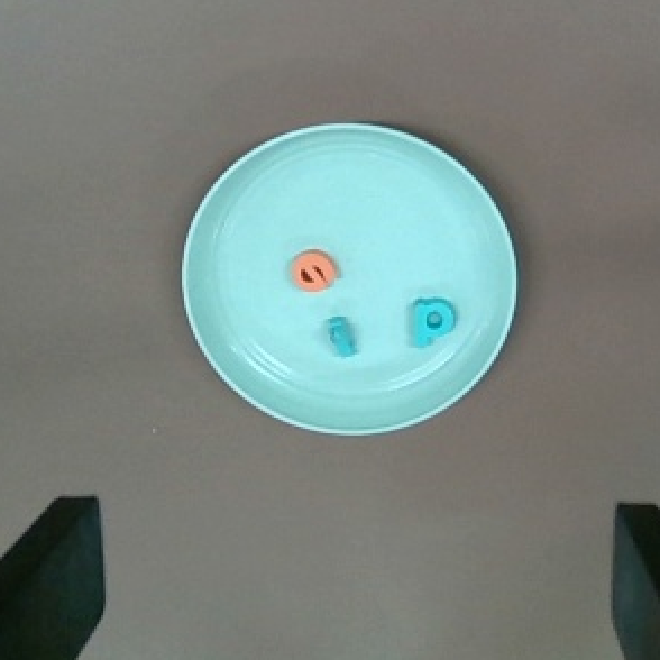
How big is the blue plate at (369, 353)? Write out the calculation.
Physical size ~ 19.8 cm
Edge pixels: (182, 279), (515, 279)
Size in pixels = 515 - 182 = 333 px
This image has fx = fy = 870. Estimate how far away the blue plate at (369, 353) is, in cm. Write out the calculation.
Distance from the camera = focal length * physical size / size in pixels = 870 * 19.8 / 333 = 51.7 cm
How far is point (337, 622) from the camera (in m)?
0.62
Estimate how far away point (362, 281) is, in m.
0.54
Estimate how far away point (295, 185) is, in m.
0.52
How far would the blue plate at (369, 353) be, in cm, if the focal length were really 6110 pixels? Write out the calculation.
Distance from the camera = focal length * physical size / size in pixels = 6110 * 19.8 / 333 = 363.3 cm
